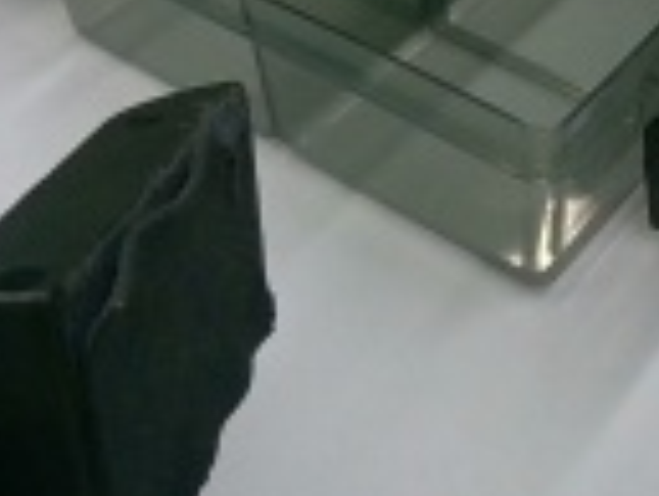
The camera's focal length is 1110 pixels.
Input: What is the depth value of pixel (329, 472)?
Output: 17.9 cm or so.
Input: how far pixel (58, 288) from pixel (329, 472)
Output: They're about 10.9 cm apart.
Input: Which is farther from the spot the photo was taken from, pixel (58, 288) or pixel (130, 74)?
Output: The more distant is pixel (130, 74).
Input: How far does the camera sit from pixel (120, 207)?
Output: Roughly 8.6 cm.
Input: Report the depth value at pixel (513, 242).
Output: Its depth is about 19.4 cm.
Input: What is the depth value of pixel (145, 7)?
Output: Close to 22.4 cm.
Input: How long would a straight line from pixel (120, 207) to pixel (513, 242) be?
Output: roughly 11.8 cm
